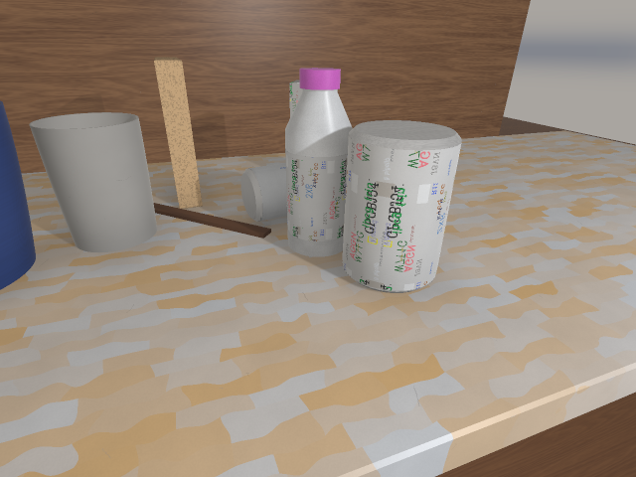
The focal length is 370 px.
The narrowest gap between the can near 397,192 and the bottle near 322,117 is 8 mm.
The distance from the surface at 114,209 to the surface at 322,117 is 184 mm.
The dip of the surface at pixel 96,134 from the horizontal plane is 89 degrees.
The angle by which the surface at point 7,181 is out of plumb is 6 degrees.
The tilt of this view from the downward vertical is 62 degrees.
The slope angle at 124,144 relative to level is 89 degrees.
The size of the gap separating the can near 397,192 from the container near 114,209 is 175 mm.
